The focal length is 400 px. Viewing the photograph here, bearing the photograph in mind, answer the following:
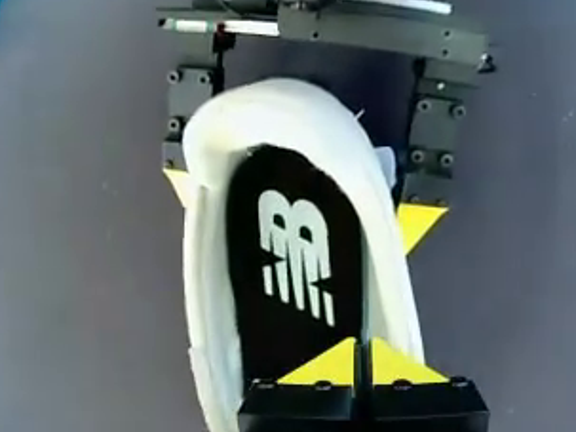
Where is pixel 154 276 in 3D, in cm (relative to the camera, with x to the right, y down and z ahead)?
(-7.7, 3.5, 22.1)

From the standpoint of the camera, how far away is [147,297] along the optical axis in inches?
8.73

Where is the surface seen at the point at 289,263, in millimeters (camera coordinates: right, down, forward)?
(1, 20, 173)

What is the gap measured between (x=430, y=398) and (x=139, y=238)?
0.186 m

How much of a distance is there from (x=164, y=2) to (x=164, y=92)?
0.061 metres

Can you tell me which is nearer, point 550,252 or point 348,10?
point 348,10

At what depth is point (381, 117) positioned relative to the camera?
206 millimetres

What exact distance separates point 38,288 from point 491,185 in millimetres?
290

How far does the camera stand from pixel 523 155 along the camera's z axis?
0.196m

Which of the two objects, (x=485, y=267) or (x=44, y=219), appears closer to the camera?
(x=485, y=267)

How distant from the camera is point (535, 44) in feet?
0.637

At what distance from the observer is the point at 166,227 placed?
0.721 ft

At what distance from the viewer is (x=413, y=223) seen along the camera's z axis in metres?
0.157

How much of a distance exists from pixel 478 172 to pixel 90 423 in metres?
0.298

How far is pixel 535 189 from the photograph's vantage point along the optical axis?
0.642ft

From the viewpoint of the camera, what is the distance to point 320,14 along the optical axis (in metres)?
0.124

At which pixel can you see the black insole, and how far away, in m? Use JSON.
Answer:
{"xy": [293, 261], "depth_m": 0.173}

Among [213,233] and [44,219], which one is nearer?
[213,233]
